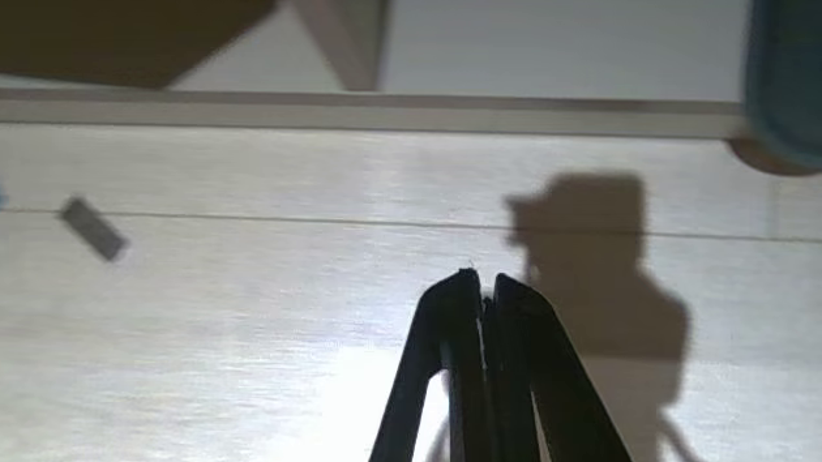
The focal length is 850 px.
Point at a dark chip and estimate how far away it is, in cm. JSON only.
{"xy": [89, 226], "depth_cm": 52.0}
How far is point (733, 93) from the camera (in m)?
0.406
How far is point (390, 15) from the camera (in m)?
0.424
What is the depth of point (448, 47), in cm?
42.3
